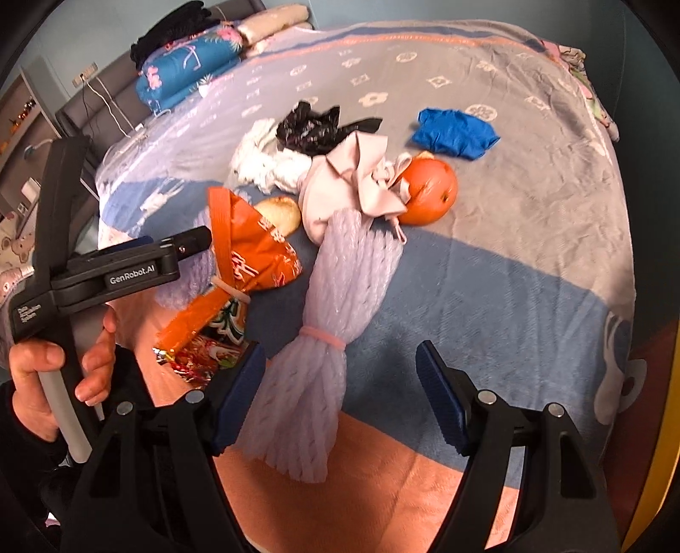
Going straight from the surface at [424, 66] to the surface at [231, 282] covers 473 millimetres.
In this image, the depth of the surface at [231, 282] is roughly 145 millimetres.
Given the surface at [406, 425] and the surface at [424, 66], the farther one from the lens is the surface at [424, 66].
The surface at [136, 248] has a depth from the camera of 117 millimetres.
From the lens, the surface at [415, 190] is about 157 millimetres away.
